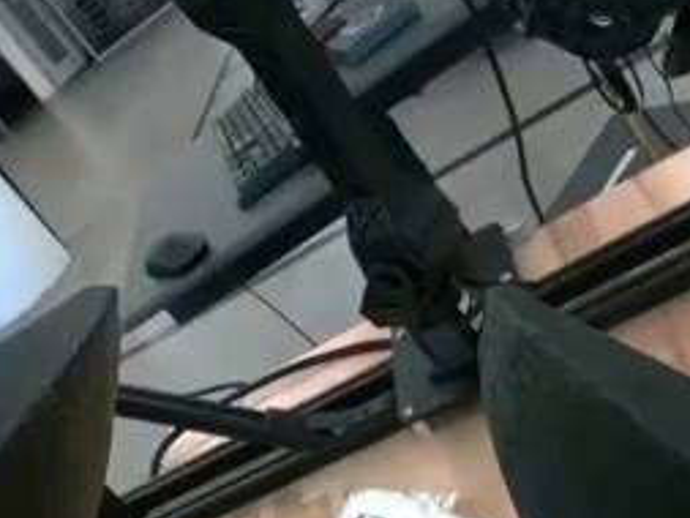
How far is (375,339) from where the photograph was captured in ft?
2.873

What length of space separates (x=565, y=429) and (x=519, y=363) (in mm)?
10

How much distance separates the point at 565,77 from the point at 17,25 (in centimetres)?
324.7

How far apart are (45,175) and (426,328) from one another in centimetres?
464.4

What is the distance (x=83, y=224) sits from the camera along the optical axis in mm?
4718

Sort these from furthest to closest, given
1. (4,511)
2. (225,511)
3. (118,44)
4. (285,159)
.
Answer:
(118,44), (285,159), (225,511), (4,511)

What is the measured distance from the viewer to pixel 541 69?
329.7 cm

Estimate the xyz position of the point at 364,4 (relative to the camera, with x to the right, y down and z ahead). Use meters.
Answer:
(0.024, -0.346, 1.185)

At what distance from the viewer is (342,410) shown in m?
0.772

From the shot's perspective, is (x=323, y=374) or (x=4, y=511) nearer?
(x=4, y=511)

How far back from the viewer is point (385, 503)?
2.169 ft

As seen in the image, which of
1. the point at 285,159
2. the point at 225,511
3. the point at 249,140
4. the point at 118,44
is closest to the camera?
the point at 225,511

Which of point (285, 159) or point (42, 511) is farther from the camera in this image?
point (285, 159)

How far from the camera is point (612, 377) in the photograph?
0.085m

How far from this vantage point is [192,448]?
2.938ft

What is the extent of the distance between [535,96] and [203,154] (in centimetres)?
194.9

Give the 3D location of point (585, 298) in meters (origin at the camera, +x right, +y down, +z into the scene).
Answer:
(0.184, 0.028, 0.731)

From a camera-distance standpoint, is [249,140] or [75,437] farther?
[249,140]

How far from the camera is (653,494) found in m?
0.076

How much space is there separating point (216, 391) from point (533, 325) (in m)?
0.878

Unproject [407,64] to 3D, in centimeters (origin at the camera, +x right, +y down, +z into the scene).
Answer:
(7.2, -23.2, 104.9)

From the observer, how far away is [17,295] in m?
4.255

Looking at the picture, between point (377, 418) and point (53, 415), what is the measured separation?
0.690 m
